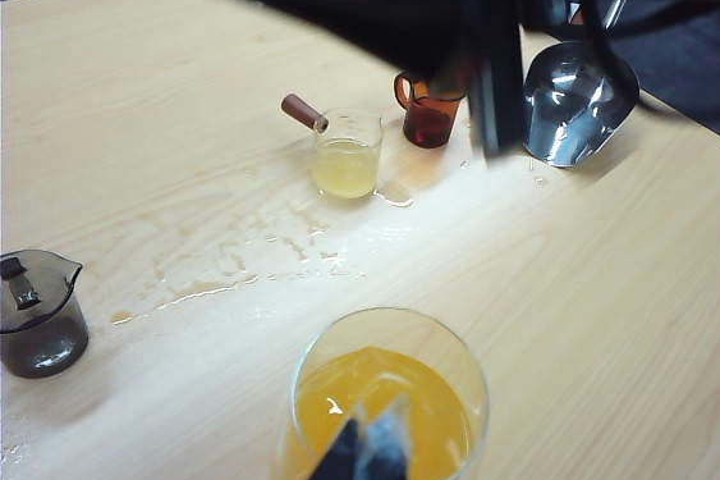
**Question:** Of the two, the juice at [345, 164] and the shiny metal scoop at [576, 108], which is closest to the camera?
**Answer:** The juice

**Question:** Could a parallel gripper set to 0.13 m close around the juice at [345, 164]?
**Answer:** Yes

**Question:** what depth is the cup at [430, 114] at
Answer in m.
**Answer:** 0.557 m

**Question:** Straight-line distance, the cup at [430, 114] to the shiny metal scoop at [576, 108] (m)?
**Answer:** 0.176 m

